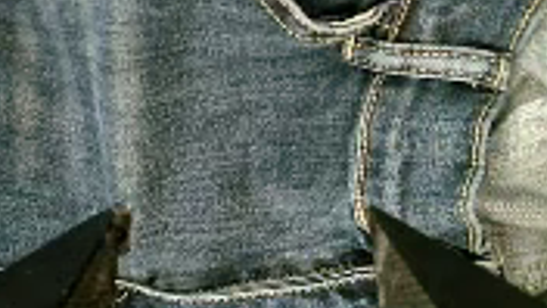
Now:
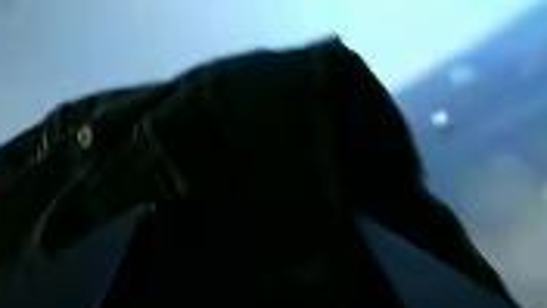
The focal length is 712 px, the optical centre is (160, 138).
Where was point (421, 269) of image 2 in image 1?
on the gripper
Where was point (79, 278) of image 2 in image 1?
on the gripper
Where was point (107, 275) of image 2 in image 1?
on the gripper
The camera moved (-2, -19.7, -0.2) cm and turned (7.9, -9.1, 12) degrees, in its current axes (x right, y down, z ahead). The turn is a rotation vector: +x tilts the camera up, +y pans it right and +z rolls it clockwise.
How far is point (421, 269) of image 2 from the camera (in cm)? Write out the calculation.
Match in image 1: it moves with the camera, so can't triangulate
Estimated depth ≈ 12.3 cm
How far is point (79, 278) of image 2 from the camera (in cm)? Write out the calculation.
Match in image 1: it moves with the camera, so can't triangulate
Estimated depth ≈ 12.4 cm
